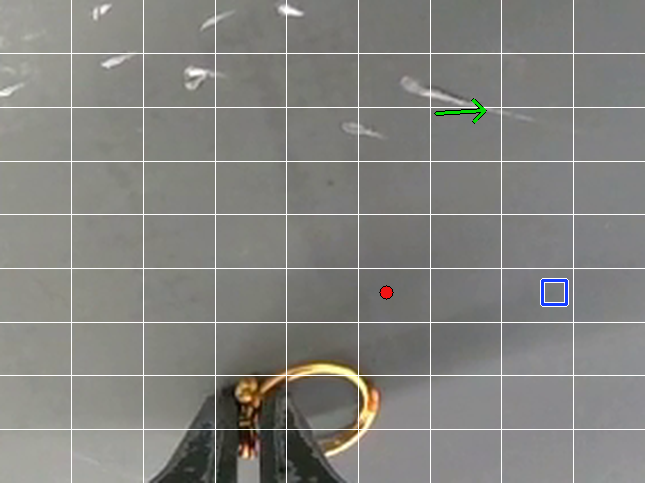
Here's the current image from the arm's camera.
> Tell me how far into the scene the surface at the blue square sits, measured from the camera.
14.2 centimetres
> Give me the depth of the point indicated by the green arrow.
12.2 centimetres
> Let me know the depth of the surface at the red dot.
13.8 centimetres
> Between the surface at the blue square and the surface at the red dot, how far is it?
2.7 centimetres
